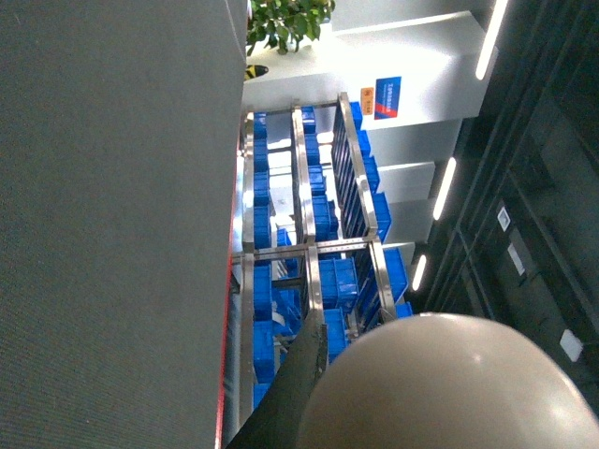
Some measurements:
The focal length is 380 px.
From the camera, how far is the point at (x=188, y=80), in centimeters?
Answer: roughly 62.6 cm
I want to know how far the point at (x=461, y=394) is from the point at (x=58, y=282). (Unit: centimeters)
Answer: roughly 28.4 cm
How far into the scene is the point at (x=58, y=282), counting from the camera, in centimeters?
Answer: roughly 26.5 cm
